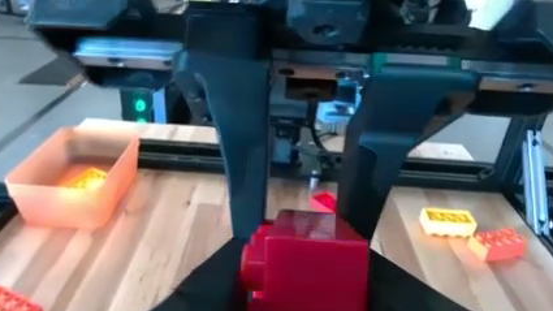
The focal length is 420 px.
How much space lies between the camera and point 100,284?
0.450 metres

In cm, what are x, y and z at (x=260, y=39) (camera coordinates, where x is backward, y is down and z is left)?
(-14.6, -3.9, 0.6)

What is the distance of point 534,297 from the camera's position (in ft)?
1.591

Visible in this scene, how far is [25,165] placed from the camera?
548 mm

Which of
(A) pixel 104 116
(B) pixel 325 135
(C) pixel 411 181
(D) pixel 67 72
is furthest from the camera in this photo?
(D) pixel 67 72

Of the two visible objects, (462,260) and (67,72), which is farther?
(67,72)

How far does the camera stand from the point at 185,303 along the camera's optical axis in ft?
0.222

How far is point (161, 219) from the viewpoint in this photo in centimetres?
56.9

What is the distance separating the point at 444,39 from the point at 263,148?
0.232 feet

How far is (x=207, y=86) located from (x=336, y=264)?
93 mm

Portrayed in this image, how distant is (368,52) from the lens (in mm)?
146

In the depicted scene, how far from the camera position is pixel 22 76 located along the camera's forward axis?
146.27 inches

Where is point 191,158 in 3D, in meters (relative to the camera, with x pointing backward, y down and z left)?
(-0.700, 0.005, 0.142)

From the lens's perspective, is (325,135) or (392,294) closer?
(392,294)

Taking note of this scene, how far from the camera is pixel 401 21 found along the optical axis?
0.144 m

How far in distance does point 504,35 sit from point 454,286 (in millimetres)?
419

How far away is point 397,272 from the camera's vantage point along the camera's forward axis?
3.29 inches

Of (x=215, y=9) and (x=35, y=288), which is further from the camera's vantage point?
(x=35, y=288)

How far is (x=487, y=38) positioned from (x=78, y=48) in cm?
15.2

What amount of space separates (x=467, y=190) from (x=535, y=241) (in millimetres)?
134

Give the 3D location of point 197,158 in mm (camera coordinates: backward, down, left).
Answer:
(-701, 5, 133)

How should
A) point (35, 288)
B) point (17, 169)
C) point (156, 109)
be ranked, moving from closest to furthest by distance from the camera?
point (35, 288)
point (17, 169)
point (156, 109)

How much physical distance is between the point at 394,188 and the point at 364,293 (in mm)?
634
